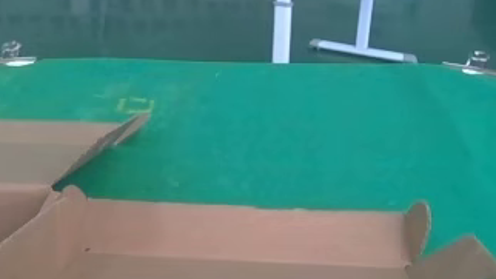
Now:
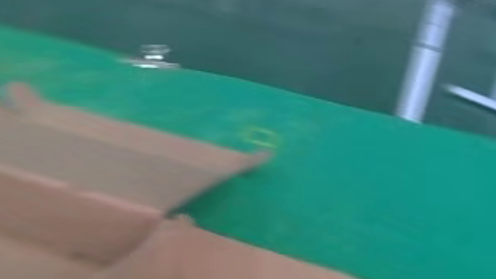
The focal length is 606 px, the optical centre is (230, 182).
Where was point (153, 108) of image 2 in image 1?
[19, 102]
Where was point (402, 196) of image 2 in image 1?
[283, 129]
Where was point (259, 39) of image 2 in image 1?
[119, 33]
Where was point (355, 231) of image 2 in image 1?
[245, 169]
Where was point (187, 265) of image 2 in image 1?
[87, 235]
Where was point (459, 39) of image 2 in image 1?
out of view
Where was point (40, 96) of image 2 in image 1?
out of view
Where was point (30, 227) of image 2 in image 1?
out of view
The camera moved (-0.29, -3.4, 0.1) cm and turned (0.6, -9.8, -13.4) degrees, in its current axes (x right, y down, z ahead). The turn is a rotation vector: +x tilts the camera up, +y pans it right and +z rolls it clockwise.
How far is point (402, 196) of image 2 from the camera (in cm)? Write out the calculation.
Match in image 1: (283, 129)
Lens distortion: small
Corrected for the turn = (283, 129) rotated by (-0.6, 9.8, 13.4) degrees = (400, 160)
Disparity in y = 160 - 196 = -36 px
Pixels from centre = 160 - 182 = -22 px
Depth = (focal length * move down - pixels from centre * move ahead) / disparity = (606 * (-3.4) - (-22) * 0.1) / (-36) = (-2060.4 - (-2.2)) / (-36) = -2058.2 / (-36) = 57.2 cm
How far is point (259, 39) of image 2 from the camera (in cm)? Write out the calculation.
Match in image 1: (119, 33)
Lens distortion: small
Corrected for the turn = (119, 33) rotated by (-0.6, 9.8, 13.4) degrees = (259, 32)
Disparity in y = 32 - 39 = -7 px, too small to triangulate
Estimated depth ~ 280.4 cm
